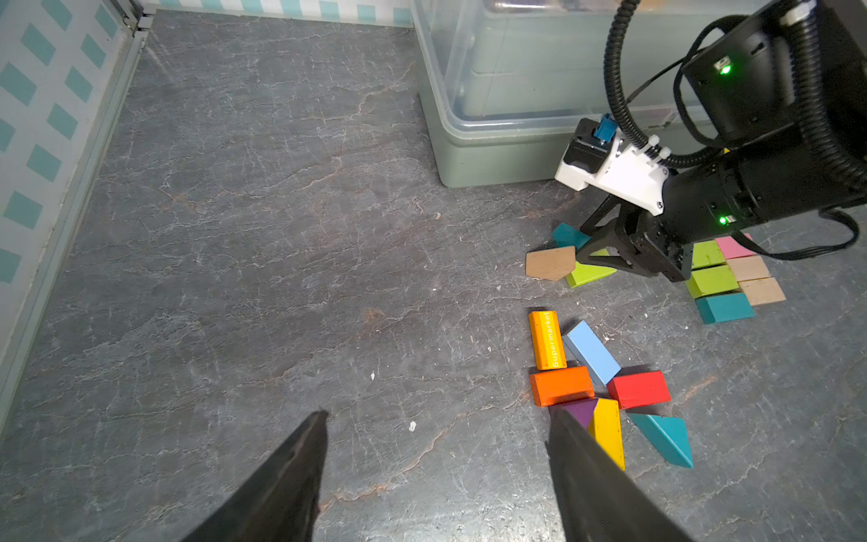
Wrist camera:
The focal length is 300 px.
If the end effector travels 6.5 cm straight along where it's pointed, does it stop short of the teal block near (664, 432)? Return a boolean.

True

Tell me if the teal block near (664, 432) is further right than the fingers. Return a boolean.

True

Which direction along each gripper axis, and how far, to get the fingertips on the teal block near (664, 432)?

22.2 cm to the right, 18.3 cm down and 13.1 cm forward

